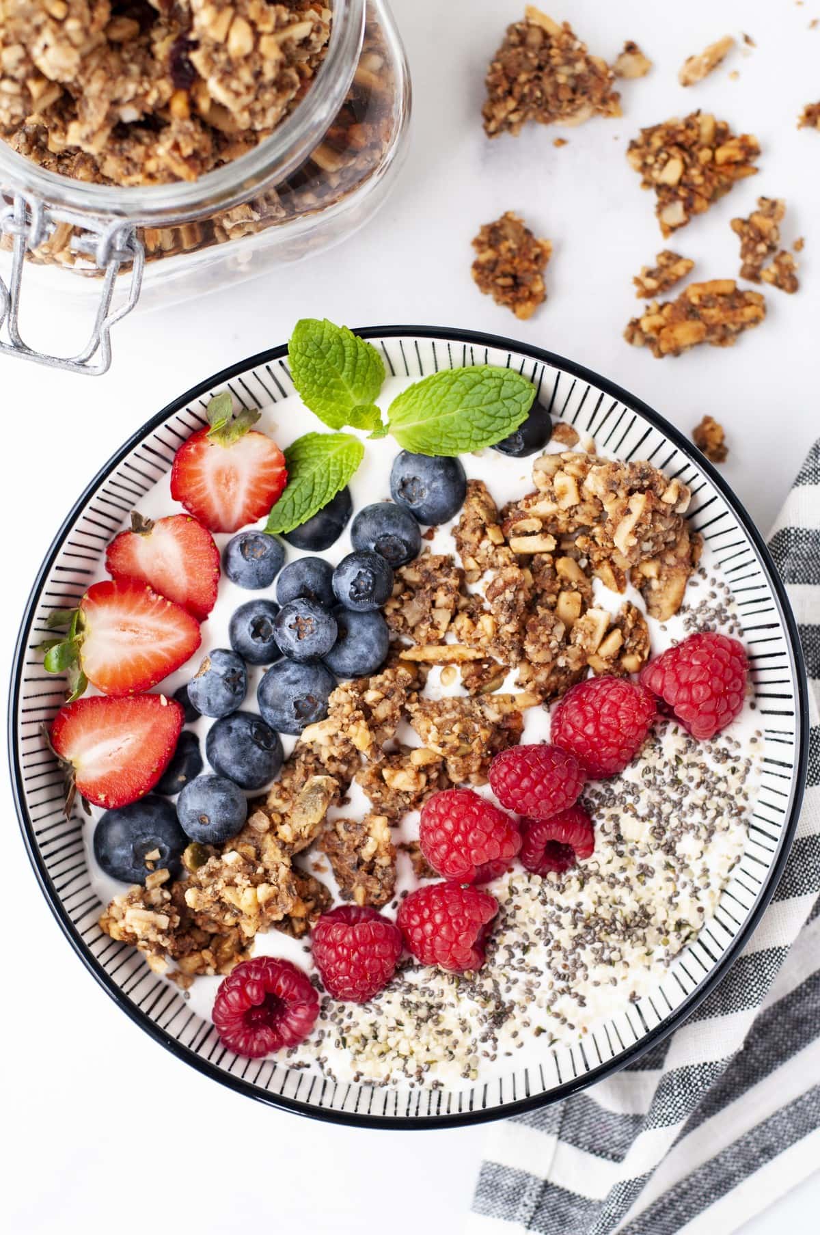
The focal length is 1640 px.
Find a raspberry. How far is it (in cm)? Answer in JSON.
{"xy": [700, 682], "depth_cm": 35.9}
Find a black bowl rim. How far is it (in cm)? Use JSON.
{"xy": [594, 1072], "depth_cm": 36.7}
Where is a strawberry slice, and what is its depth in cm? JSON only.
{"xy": [122, 639], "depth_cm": 37.6}
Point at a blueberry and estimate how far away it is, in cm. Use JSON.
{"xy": [140, 840], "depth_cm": 37.9}
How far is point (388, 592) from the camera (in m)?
0.374
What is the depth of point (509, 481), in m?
0.382
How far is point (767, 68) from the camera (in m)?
0.402
